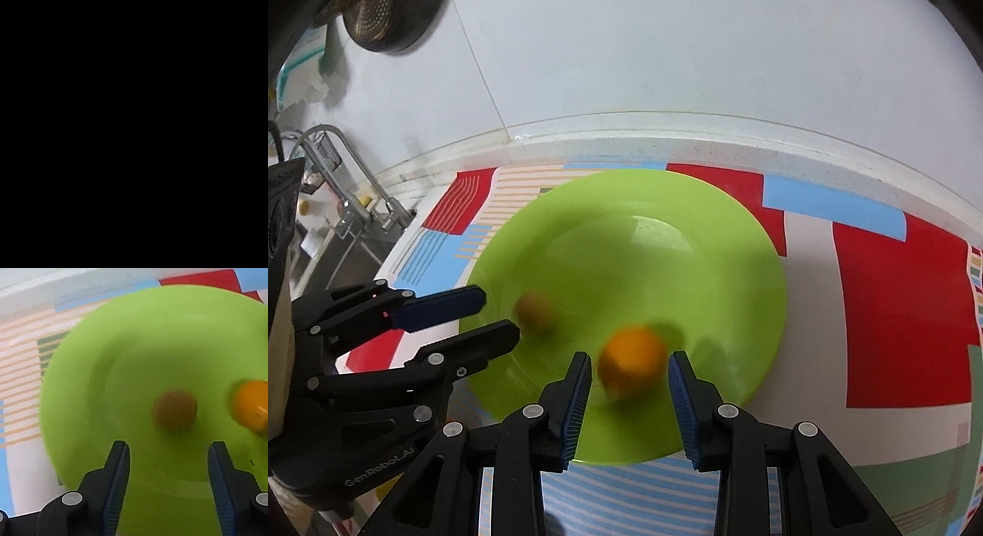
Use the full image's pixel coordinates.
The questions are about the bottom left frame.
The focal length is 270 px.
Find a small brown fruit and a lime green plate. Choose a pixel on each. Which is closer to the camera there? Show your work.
Small brown fruit: pixel (174, 410), depth ~ 16.6 cm
Lime green plate: pixel (172, 328), depth ~ 22.7 cm
Comparison: 16.6 < 22.7
Closer: small brown fruit
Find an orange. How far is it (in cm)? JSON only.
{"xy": [255, 405], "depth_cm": 16.6}
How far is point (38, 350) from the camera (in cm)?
21.5
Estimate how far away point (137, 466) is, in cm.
15.8
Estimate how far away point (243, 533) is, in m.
0.067
